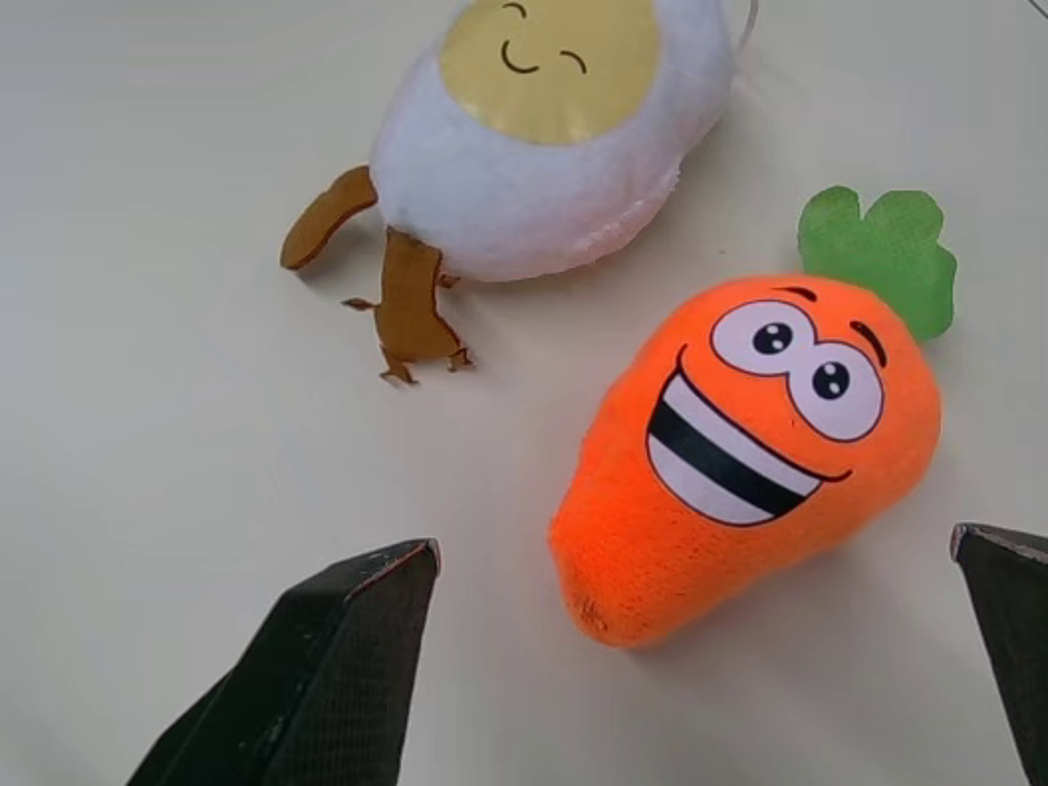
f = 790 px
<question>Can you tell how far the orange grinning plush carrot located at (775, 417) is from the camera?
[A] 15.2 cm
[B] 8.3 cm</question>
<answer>[A]</answer>
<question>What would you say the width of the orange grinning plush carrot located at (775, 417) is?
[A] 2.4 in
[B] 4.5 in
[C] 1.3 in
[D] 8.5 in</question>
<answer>[A]</answer>
